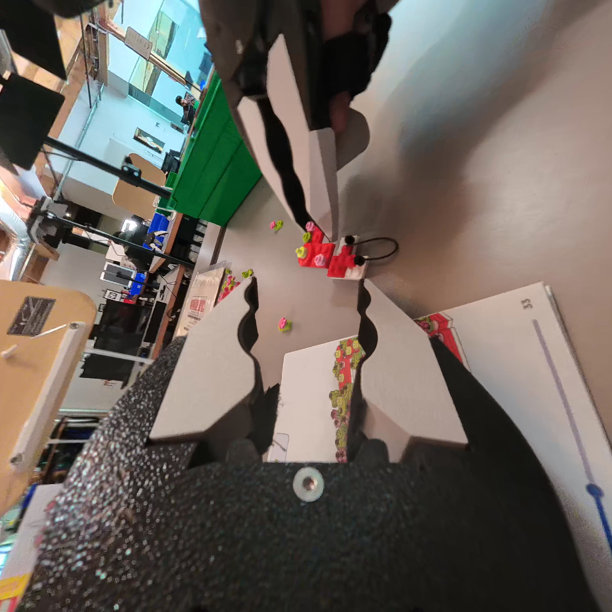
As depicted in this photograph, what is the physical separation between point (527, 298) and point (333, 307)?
4.33 inches

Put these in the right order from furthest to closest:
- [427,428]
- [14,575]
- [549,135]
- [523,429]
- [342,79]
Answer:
1. [14,575]
2. [342,79]
3. [549,135]
4. [523,429]
5. [427,428]

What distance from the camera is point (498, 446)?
0.197 feet

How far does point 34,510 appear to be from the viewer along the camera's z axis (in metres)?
0.394

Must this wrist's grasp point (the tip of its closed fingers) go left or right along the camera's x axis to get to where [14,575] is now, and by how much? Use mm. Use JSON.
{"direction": "left", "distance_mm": 366}

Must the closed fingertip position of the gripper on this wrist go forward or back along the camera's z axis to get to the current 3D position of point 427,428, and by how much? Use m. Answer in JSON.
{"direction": "back", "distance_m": 0.088}

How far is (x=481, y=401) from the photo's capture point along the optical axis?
0.070m

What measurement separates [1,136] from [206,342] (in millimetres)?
684

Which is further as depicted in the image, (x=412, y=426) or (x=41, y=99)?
(x=41, y=99)

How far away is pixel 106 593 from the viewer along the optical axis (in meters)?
0.038

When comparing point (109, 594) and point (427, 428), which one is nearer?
point (109, 594)

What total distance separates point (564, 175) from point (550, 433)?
0.097 metres

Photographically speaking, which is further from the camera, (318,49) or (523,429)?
(318,49)

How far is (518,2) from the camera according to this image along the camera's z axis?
137mm

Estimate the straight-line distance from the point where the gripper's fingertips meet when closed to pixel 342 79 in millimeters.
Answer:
105

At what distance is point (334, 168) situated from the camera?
5.79 inches

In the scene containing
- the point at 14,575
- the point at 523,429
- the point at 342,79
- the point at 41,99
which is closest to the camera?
the point at 523,429

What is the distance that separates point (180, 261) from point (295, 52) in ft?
5.473

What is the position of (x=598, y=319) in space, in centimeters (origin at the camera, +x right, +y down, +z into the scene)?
(9.5, 0.4, 8.3)

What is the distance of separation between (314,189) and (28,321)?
538 mm

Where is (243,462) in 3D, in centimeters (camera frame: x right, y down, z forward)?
(-1.4, 3.4, 5.6)

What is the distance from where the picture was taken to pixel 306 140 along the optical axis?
0.135 metres

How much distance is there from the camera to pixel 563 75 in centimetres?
11.1

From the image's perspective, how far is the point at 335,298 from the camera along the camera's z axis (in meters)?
0.188

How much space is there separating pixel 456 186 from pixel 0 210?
19.741ft

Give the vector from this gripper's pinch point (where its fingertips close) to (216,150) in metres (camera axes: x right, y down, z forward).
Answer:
(-0.126, -0.204, 0.210)

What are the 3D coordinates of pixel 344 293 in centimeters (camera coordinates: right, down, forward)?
(2.7, -0.9, 18.1)
